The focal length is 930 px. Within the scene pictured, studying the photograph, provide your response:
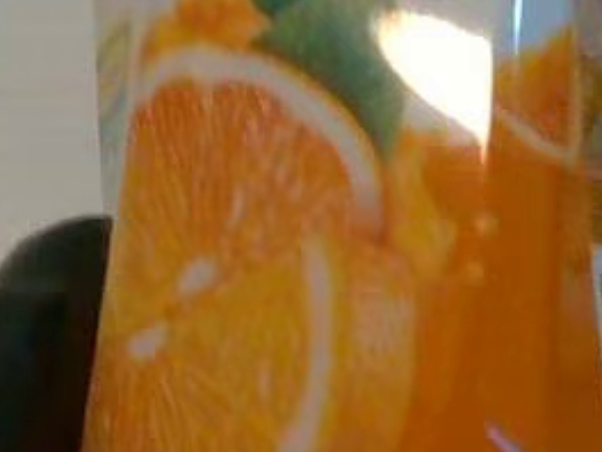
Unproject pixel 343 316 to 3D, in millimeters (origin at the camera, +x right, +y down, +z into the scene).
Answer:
(3, 6, 60)

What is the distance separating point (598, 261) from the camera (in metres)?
0.07

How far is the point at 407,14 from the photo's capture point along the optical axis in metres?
0.06

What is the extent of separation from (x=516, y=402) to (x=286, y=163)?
0.86 inches

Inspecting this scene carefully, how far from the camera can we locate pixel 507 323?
60 millimetres

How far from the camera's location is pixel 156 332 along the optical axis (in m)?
0.07

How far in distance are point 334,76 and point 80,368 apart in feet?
0.10

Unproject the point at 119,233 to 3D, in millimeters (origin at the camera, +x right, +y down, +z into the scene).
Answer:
(-14, 1, 71)

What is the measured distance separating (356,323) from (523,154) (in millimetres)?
16

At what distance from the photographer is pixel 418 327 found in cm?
6.0

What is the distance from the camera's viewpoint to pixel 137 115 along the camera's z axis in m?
0.07

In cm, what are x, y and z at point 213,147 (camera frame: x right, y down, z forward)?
(-0.6, -0.6, 6.6)

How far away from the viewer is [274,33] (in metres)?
0.07

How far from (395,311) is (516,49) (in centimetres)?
2.0

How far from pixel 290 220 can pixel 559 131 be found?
20mm

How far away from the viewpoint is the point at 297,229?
62 millimetres

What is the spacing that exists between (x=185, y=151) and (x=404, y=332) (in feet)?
0.07

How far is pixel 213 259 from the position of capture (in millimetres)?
65
